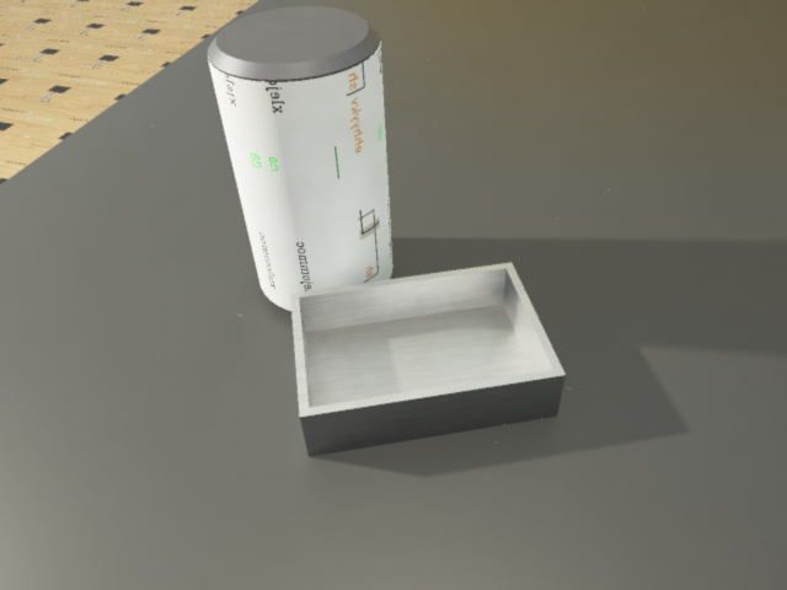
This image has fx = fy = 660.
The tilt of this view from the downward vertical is 48°.
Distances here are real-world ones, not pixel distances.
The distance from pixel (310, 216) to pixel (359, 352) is 0.063 metres.
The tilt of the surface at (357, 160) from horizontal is 90°.
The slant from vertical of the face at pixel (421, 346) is 90°.
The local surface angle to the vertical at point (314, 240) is 0°.
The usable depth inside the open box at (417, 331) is 0.021 metres.
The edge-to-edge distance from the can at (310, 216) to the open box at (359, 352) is 0.005 metres.
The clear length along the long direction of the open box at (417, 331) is 0.092 metres.
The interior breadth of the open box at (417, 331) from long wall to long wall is 0.061 metres.
